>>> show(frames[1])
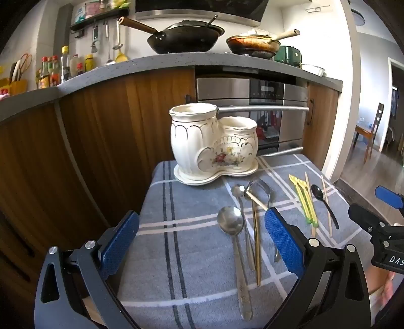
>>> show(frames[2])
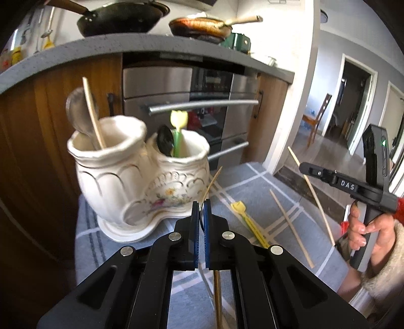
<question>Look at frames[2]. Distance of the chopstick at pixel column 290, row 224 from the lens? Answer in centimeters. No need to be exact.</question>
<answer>25 cm</answer>
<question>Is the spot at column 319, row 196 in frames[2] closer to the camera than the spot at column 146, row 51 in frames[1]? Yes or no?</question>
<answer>no</answer>
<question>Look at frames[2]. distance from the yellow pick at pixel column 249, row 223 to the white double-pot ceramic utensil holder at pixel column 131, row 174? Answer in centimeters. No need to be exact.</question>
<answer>20 cm</answer>
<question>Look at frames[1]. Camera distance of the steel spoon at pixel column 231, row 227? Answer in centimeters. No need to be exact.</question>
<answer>22 cm</answer>
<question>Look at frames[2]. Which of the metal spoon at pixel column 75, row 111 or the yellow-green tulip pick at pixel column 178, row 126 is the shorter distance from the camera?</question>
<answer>the metal spoon</answer>
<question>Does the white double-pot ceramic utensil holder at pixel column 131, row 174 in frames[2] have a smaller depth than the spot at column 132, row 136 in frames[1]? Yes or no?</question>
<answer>yes</answer>
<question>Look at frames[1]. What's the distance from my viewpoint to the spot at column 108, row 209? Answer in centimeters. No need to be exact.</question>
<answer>56 cm</answer>
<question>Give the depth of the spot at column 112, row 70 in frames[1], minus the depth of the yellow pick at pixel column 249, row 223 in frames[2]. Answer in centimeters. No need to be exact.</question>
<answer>8 cm</answer>
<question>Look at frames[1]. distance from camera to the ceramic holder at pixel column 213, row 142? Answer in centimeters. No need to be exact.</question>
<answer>26 cm</answer>
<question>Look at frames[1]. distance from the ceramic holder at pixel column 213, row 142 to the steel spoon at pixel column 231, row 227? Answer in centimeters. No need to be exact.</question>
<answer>14 cm</answer>
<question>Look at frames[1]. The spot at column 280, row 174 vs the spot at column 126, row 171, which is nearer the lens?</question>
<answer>the spot at column 280, row 174</answer>
